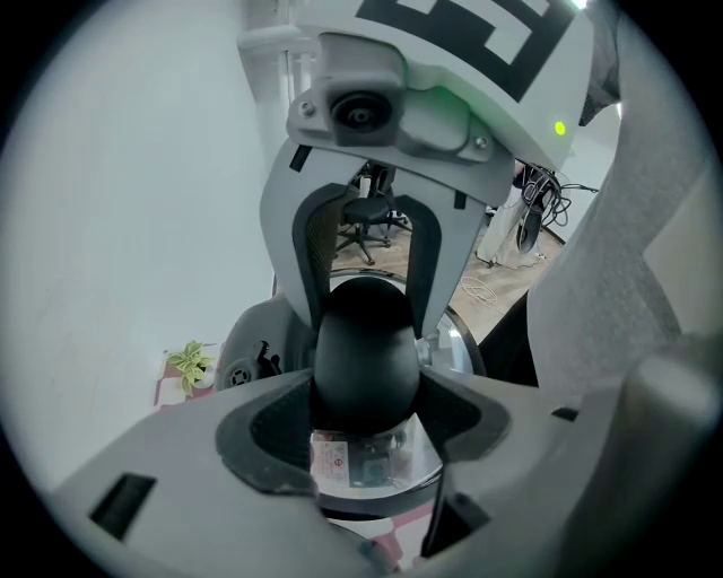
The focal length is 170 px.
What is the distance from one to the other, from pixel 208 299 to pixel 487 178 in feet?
2.58

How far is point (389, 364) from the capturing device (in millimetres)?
83

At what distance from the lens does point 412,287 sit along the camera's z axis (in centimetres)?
11.4

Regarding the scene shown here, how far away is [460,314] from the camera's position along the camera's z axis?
4.181ft

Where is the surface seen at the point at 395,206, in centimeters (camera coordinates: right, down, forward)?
(2.0, -4.8, 9.5)

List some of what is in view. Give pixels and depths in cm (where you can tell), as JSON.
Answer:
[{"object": "cooker", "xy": [243, 356]}, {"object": "knob", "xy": [364, 351], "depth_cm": 8.7}, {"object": "glass lid", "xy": [374, 469]}]

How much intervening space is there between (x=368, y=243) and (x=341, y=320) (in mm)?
1825

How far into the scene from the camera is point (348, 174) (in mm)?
82

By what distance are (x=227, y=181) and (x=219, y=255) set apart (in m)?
0.45

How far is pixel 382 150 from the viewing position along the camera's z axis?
0.07 metres

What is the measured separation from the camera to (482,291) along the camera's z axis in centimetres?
143.8

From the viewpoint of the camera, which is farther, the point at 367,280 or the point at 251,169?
the point at 251,169

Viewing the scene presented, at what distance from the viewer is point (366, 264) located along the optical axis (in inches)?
63.76

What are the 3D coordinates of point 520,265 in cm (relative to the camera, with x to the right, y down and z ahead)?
(207.7, -27.0, 174.4)

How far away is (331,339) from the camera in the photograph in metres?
0.09

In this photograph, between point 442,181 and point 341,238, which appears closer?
point 442,181

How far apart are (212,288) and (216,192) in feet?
1.53
